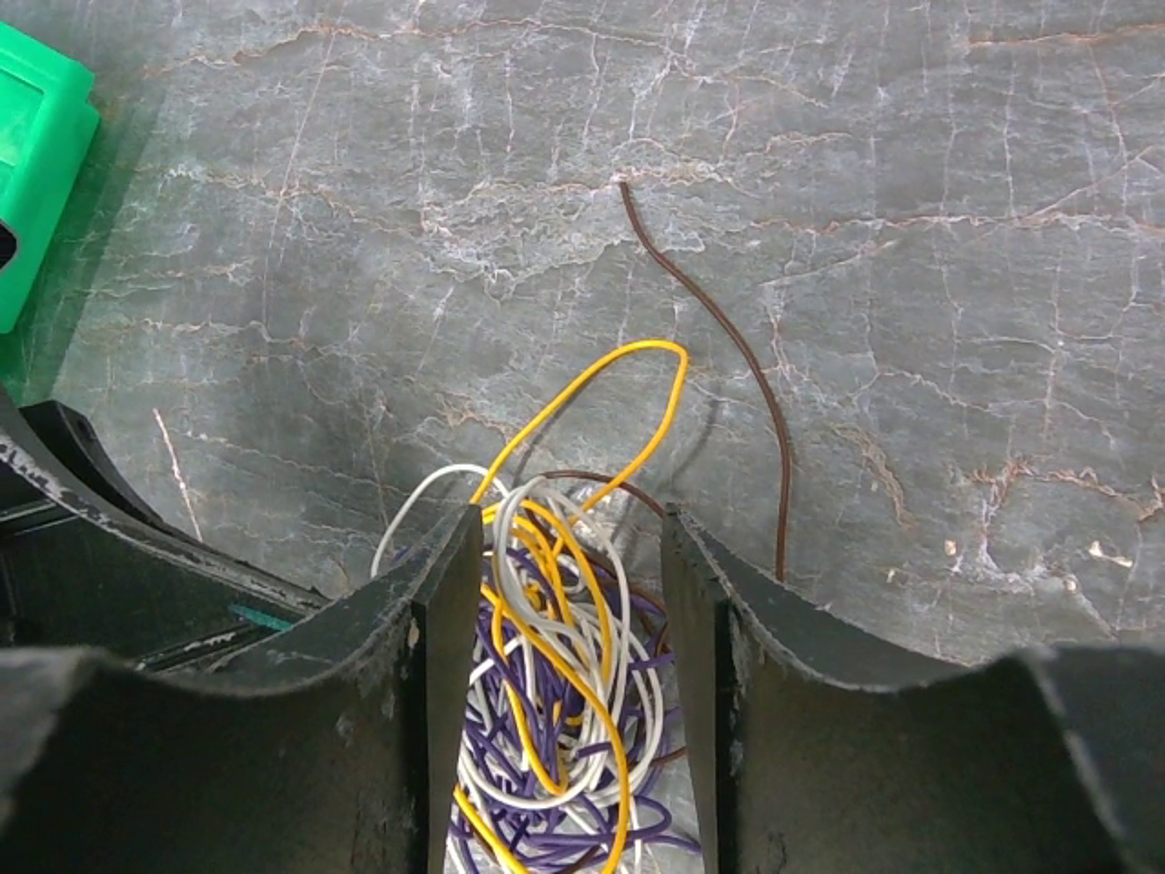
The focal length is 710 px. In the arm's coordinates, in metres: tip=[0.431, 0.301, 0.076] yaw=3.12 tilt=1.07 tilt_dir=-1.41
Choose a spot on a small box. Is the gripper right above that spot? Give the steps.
Small box: at (46, 113)
Going straight down, the gripper lands at: (637, 530)
Offset right in the picture ≈ -0.208 m
Offset up in the picture ≈ 0.155 m
Picture right, in the arm's axes = (cos(yaw), sin(yaw)) = (cos(3.12), sin(3.12)) = (-1.000, 0.022)
Picture up, in the arm's axes = (-sin(yaw), cos(yaw)) = (-0.022, -1.000)
Move = offset right × picture right + offset up × picture up = -0.208 × (-1.000, 0.022) + 0.155 × (-0.022, -1.000) = (0.205, -0.160) m
New position = tip + move = (0.431, 0.301) + (0.205, -0.160) = (0.636, 0.141) m
Distance to move = √(0.205² + (-0.160)²) = 0.260 m
Lined up (within 0.02 m)? 0.260 ≥ 0.02, so no
